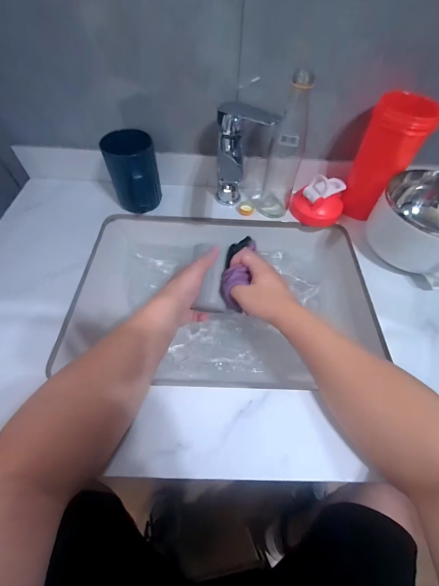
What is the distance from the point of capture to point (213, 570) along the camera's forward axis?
71.3cm

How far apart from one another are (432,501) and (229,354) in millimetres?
295

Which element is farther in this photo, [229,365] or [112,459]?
[229,365]

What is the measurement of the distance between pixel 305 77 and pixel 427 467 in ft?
1.455

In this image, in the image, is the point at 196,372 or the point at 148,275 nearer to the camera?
the point at 196,372

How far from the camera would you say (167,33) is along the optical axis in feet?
1.165

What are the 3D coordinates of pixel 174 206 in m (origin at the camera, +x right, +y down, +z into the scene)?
(-0.085, -0.164, 0.500)

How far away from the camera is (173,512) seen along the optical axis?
2.918ft

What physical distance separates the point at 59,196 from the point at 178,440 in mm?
481

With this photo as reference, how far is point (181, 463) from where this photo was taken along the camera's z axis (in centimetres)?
27.9

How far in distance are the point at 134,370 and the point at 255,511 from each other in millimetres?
908

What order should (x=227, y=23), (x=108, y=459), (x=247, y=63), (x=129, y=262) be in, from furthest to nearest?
(x=129, y=262) > (x=247, y=63) > (x=227, y=23) > (x=108, y=459)

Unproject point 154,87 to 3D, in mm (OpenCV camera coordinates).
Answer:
(-102, -322, 415)

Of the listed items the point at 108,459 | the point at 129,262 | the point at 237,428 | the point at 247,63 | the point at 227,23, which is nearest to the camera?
the point at 108,459

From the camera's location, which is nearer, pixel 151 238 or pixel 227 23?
pixel 227 23

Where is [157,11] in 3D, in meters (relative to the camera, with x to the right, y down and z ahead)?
(-0.079, -0.358, 0.338)

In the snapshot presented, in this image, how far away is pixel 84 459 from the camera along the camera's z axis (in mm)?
235

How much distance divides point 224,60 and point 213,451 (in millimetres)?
511

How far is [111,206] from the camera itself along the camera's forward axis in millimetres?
509

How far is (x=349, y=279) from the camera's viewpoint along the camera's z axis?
1.548 feet

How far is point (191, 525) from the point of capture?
858mm

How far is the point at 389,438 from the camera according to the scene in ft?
0.866

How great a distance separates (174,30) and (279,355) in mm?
489
